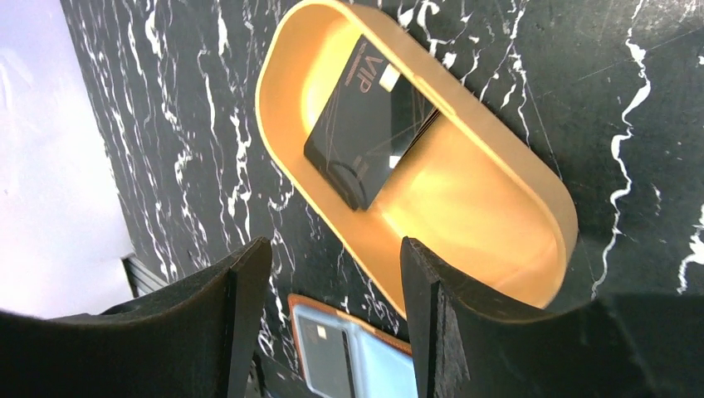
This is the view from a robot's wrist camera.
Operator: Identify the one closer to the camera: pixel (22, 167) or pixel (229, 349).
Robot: That would be pixel (229, 349).
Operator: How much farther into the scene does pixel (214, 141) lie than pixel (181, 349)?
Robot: Pixel (214, 141) is farther by 282 mm.
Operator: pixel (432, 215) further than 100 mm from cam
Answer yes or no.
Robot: Yes
